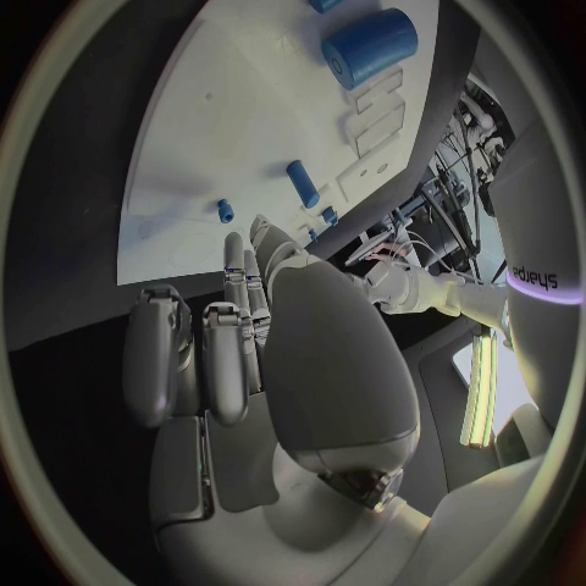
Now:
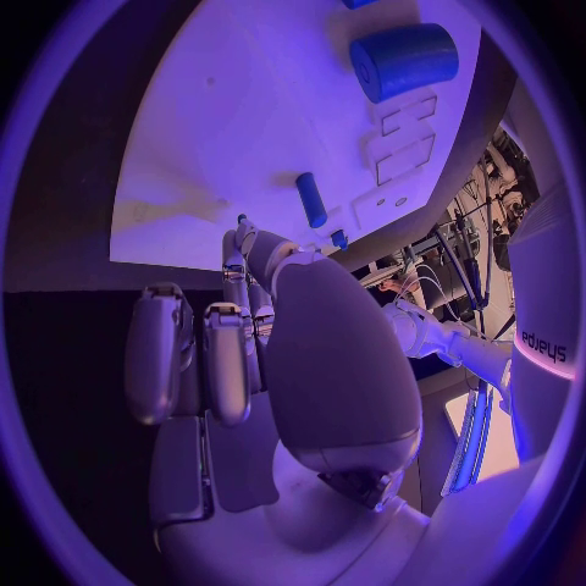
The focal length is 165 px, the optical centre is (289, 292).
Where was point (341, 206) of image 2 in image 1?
[328, 184]
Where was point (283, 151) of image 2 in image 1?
[273, 145]
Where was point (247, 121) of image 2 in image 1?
[239, 124]
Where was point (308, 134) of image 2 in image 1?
[293, 126]
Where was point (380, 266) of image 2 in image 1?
[371, 235]
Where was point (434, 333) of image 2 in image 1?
[428, 287]
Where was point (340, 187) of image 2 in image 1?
[325, 167]
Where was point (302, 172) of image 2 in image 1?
[291, 161]
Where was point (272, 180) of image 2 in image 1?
[265, 172]
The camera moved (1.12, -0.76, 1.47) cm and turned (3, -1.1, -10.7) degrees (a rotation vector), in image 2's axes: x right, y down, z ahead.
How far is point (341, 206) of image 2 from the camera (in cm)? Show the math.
Same point in image 1: (328, 184)
Lens distortion: too large to triangulate
Estimated depth ≈ 21.1 cm
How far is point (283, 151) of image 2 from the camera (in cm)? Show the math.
Same point in image 1: (273, 145)
Lens distortion: too large to triangulate
Estimated depth ≈ 11.1 cm
